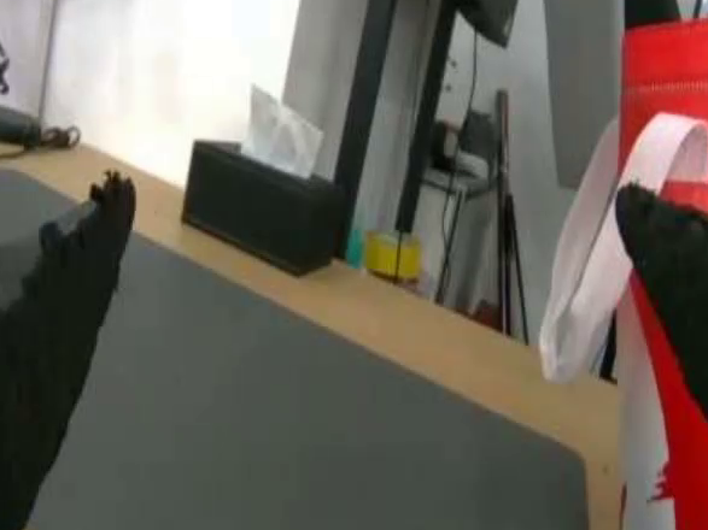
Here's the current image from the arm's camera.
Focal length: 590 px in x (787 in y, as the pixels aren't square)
Give a pixel on a black tissue box, and its distance along the optical axis in inches. Don't guess: give 'None' if it isn't shown.
<262, 208>, 31.8 in
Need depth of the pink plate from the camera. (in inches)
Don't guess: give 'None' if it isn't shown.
None
I want to know how far the surface at <259, 194> is from the surface at <161, 230>. (in inches)
5.5 in
